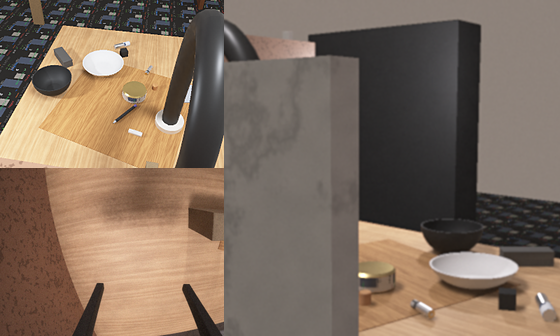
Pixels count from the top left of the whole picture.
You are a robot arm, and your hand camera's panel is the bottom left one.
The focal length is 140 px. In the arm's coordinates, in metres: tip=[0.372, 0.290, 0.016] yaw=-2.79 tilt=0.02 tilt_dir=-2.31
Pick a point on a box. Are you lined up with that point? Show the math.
Box: pixel (220, 224)
Going straight down, the gripper lands at: (138, 246)
Offset right in the image: about 0.082 m
Offset up in the image: about 0.053 m
Image right, in the arm's axes = (cos(yaw), sin(yaw)) = (cos(-2.79), sin(-2.79)) = (-0.939, -0.344)
Image up, in the arm's axes = (-sin(yaw), cos(yaw)) = (0.344, -0.939)
Move = offset right * image right + offset up * image up = 0.082 * (-0.939, -0.344) + 0.053 * (0.344, -0.939) = (-0.059, -0.078) m
New position = tip + move = (0.372, 0.290) + (-0.059, -0.078) = (0.313, 0.212) m
Distance to move = sqrt((-0.059)^2 + (-0.078)^2) = 0.098 m
Lined up (within 0.02 m)? 0.098 >= 0.02, so no
